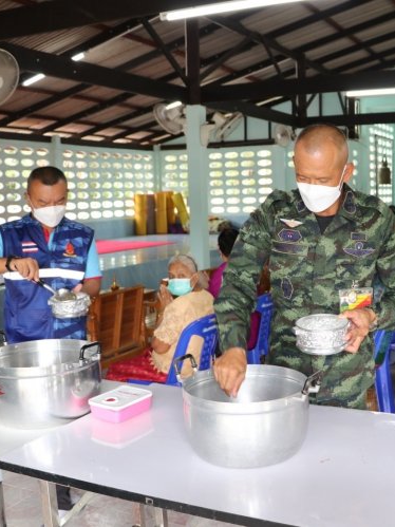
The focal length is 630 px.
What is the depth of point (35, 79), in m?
9.902
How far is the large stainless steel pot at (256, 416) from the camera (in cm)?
143.7
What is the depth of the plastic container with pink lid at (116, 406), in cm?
183.8
